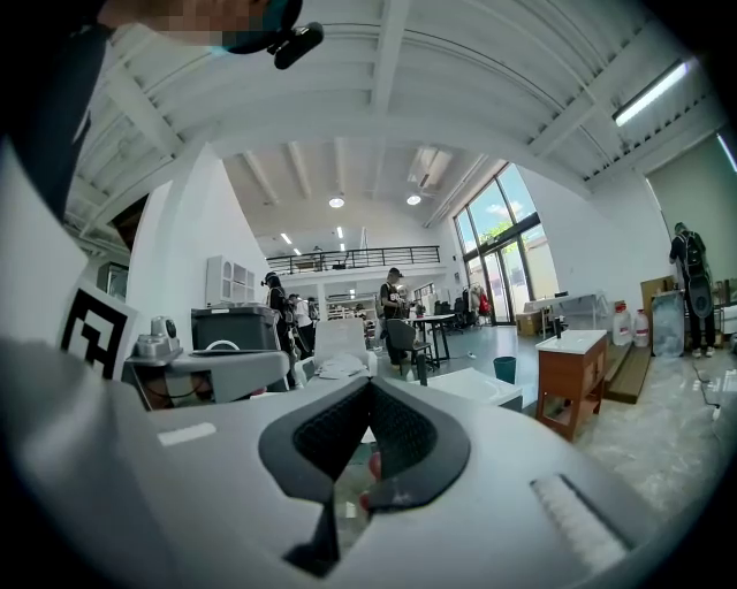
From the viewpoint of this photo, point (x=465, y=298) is 5.17 m away.
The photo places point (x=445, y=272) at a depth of 6.67 m.
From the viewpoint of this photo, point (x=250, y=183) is 5.10 m away.
